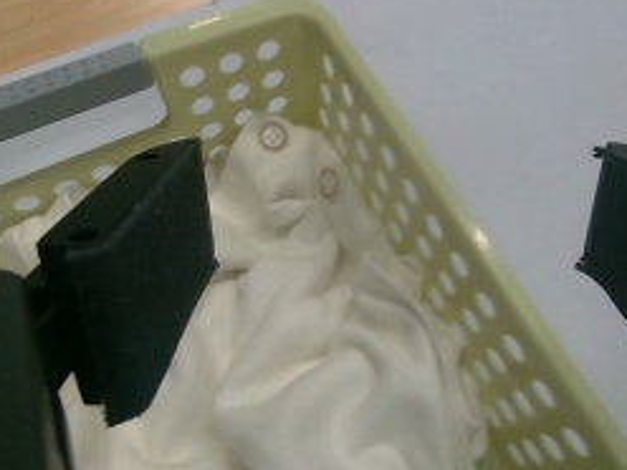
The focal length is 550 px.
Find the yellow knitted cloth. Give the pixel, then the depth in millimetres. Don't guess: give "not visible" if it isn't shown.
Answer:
not visible
I'd like to know the distance between the point at (324, 301) and the yellow basket at (486, 342). [millimetres] Answer in a sentence. Don't guess: give "not visible" if it isn't shown.
Answer:
I'd say 59 mm.
